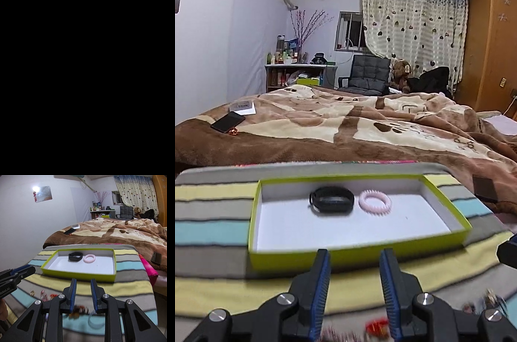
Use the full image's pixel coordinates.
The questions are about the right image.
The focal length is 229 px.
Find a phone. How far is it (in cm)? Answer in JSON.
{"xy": [228, 122], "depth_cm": 76.0}
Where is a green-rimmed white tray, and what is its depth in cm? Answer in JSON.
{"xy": [268, 261], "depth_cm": 21.5}
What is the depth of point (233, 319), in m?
0.068
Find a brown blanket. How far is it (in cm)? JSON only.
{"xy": [357, 123], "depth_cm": 92.2}
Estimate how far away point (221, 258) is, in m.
0.228
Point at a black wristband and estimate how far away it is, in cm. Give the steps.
Pixel: (331, 200)
Endpoints: (309, 200), (354, 200)
Apparent span = 354 - 309 = 45 px
Real span ≈ 6.5 cm
Depth = focal length × real span / apparent span = 229 × 6.5 / 45 = 33.1 cm
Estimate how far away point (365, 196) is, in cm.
36.2
